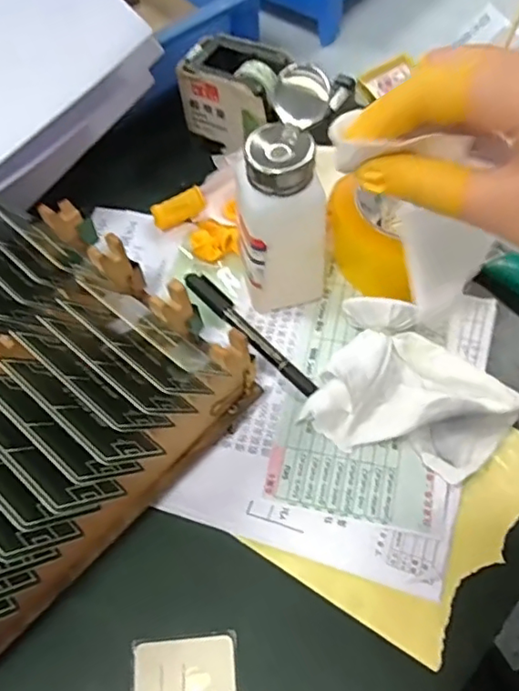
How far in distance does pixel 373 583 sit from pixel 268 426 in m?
0.114

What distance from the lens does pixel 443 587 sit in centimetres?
32.3

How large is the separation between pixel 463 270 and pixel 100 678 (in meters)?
0.299

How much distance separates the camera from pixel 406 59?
542 millimetres

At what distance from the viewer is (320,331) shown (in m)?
0.414

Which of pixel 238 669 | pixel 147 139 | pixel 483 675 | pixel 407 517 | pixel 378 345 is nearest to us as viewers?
pixel 238 669

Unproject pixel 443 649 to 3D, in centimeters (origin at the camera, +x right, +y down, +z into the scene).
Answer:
(10.0, 16.6, 30.8)

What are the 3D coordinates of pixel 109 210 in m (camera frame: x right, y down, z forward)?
(-0.121, -0.109, 0.480)

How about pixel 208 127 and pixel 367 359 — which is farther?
pixel 208 127

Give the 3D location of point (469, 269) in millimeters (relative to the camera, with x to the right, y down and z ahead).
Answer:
(118, -42, 327)

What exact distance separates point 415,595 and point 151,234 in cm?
32.2

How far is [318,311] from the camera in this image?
1.384 ft

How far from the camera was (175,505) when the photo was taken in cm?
35.4

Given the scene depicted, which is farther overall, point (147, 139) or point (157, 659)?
point (147, 139)

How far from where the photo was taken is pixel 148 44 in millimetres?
401

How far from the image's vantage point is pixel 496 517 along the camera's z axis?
13.56 inches

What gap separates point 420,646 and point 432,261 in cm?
21.2

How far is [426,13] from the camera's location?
593mm

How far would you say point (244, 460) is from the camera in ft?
1.205

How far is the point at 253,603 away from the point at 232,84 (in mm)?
358

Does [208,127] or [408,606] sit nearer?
[408,606]

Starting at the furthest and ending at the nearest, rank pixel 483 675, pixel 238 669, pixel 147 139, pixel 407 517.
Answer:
pixel 147 139, pixel 483 675, pixel 407 517, pixel 238 669

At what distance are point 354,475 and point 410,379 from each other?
0.075 meters
